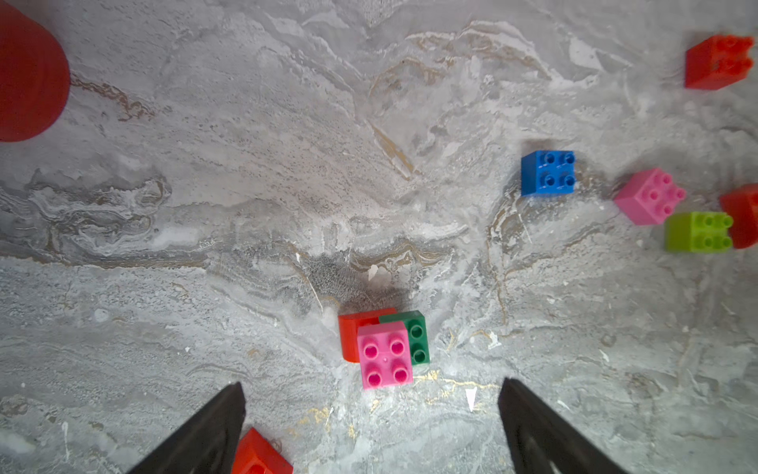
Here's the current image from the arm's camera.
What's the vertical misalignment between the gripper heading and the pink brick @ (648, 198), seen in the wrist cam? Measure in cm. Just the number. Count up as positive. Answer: +2.3
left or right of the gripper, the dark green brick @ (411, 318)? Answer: right
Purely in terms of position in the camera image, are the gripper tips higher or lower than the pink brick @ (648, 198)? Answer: lower
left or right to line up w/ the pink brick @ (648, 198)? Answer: right
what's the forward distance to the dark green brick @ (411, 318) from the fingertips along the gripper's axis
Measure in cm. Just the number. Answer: 8.1
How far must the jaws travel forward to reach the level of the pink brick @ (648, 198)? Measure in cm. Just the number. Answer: 13.8
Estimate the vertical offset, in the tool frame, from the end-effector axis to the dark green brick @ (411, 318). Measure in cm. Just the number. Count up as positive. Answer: -4.0
